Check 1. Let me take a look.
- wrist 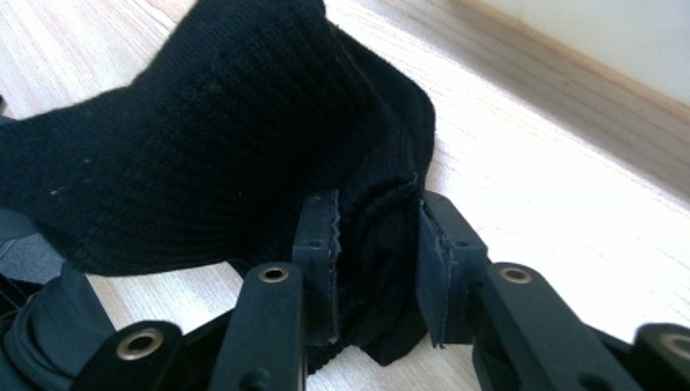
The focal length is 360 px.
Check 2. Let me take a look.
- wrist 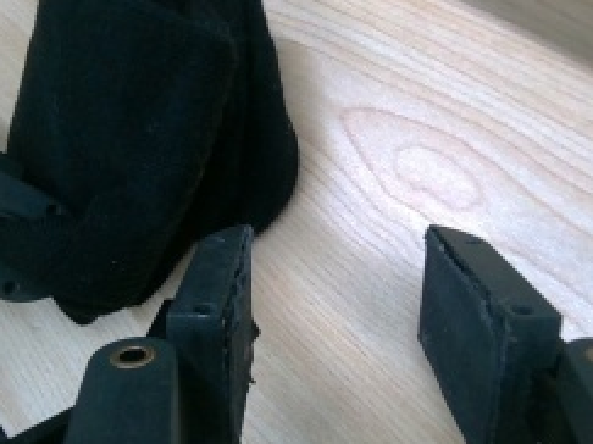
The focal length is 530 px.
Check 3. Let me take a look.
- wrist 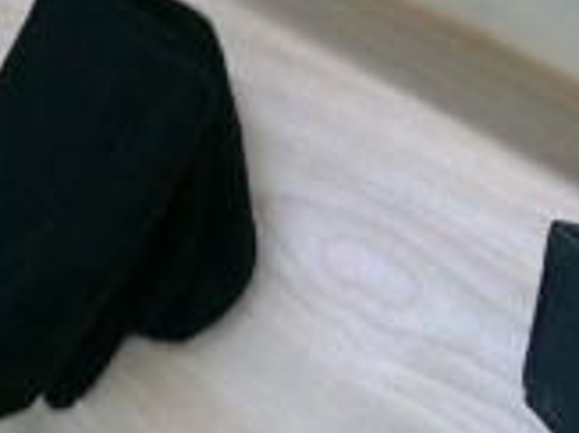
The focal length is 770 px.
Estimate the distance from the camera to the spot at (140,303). 7.2 inches.
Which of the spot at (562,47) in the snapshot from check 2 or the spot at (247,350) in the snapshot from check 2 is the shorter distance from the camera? The spot at (247,350) in the snapshot from check 2.
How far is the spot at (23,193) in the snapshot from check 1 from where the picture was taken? 2.7 inches.
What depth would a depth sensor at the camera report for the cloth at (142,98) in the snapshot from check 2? 4.2 inches.
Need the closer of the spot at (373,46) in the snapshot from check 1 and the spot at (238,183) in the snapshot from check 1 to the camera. The spot at (238,183) in the snapshot from check 1.
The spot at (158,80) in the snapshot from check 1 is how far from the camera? 2.5 inches.
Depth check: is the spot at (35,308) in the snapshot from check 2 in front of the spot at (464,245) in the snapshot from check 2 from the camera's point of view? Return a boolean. False
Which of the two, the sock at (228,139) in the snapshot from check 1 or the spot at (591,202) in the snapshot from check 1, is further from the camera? The spot at (591,202) in the snapshot from check 1.
